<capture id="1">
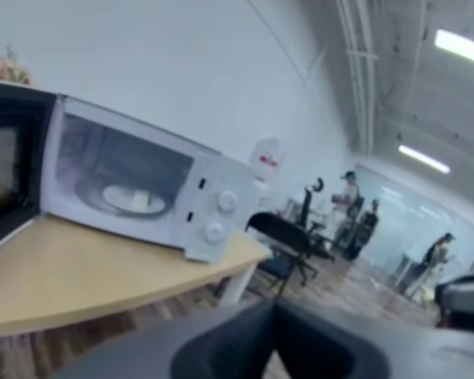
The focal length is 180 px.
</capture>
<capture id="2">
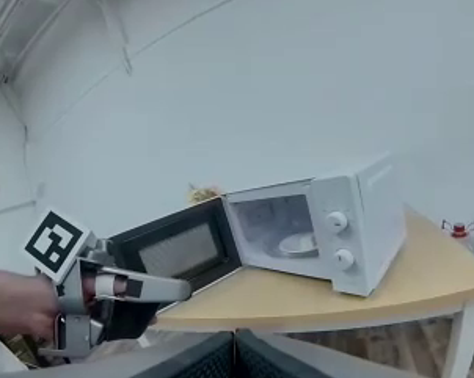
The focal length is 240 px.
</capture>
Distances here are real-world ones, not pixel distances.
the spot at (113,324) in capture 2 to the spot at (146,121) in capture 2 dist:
5.2 feet
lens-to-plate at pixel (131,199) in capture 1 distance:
1.4 feet
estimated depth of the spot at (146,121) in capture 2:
5.3 feet
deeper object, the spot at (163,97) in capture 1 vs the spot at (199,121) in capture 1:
The spot at (199,121) in capture 1
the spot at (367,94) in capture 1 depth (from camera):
7.3 feet
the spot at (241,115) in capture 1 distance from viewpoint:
5.0 feet
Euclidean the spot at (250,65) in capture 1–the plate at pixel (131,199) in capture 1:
4.7 feet
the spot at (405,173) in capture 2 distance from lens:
3.7 feet
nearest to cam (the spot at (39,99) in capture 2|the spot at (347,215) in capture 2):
The spot at (347,215) in capture 2
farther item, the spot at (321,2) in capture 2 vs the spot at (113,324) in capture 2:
The spot at (321,2) in capture 2
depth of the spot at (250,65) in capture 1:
4.5 feet
